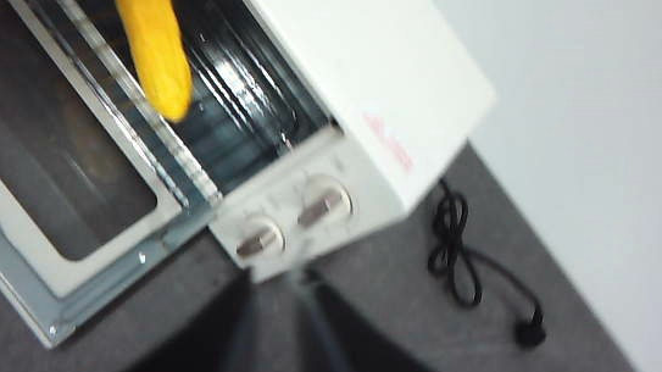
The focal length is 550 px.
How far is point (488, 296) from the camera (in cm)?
71.2
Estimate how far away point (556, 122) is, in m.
0.76
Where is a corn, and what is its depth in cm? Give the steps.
Position in the image: (153, 32)
Edges: (128, 41), (179, 29)
Size in the image = sqrt((179 - 128)^2 + (41 - 29)^2) = 52 px
Actual size: about 3.8 cm
Distance from the camera = focal length * actual size / size in the image = 550 * 3.8 / 52 = 40.2 cm
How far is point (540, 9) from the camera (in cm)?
70.4
